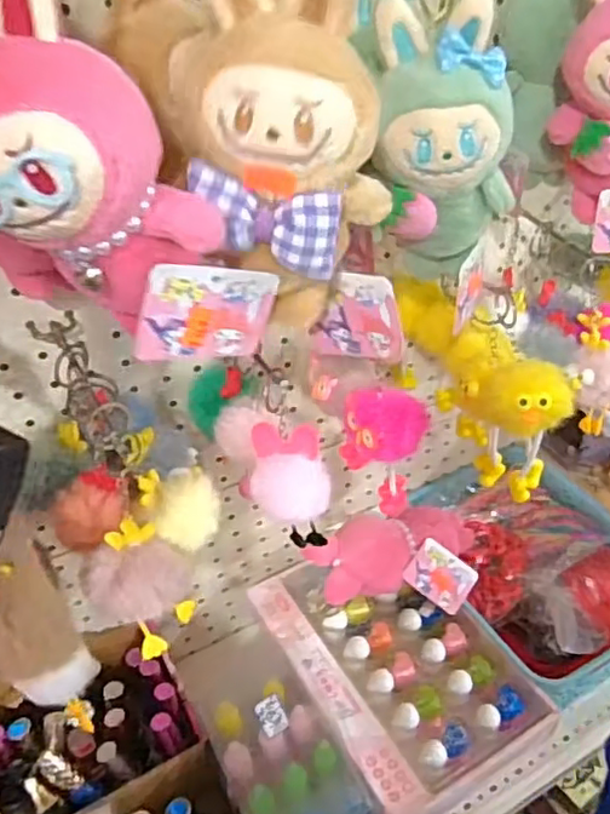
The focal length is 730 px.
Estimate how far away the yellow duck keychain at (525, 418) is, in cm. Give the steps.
Edge pixels: (522, 355), (522, 501)
True size ≈ 10.9 cm
Apparent size = 501 − 355 = 146 px
Distance = focal length × true size ÷ apparent size = 730 × 10.9 ÷ 146 = 54.5 cm
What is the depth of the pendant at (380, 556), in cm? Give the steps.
Edge pixels: (307, 551), (471, 541)
True size ≈ 16.2 cm
Apparent size = √((471 − 307)² + (551 − 541)²) = 164 px
Distance = focal length × true size ÷ apparent size = 730 × 16.2 ÷ 164 = 72.1 cm
